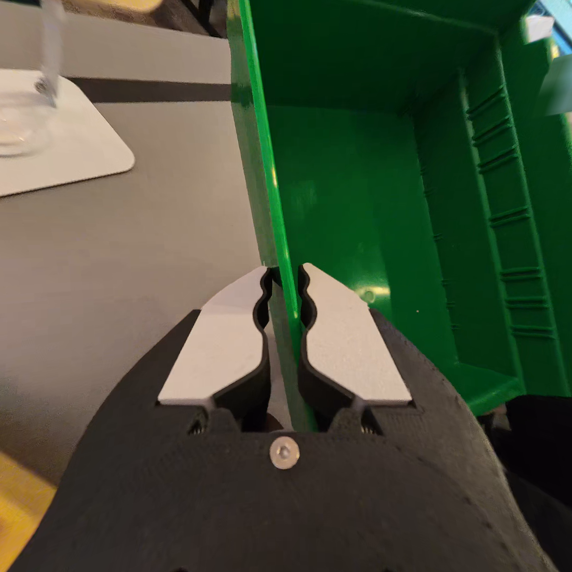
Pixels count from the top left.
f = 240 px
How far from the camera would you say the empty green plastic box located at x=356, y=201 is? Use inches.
8.5 in
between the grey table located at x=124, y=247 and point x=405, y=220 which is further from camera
the grey table located at x=124, y=247
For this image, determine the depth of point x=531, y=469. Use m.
0.400 m
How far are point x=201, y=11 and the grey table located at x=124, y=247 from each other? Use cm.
261.0 cm
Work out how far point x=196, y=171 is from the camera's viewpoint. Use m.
0.377 m
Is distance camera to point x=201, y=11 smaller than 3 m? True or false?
true
